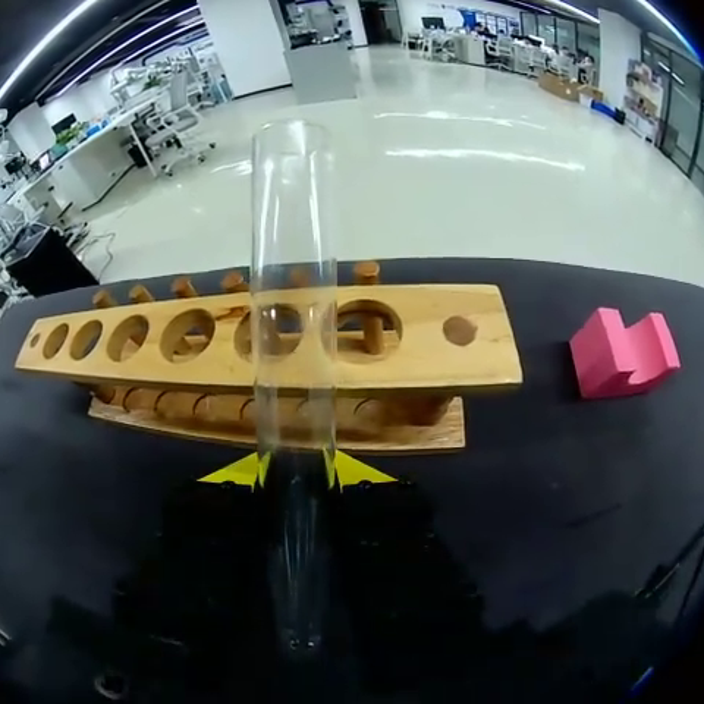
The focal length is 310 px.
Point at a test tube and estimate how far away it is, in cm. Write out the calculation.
Position in the image: (285, 304)
Edges: (255, 390), (333, 390)
Apparent size = 333 - 255 = 78 px
Actual size ≈ 2.1 cm
Depth = focal length × actual size / apparent size = 310 × 2.1 / 78 = 8.3 cm
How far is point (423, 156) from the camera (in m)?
1.777
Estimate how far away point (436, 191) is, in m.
1.543
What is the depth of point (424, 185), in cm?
158.6
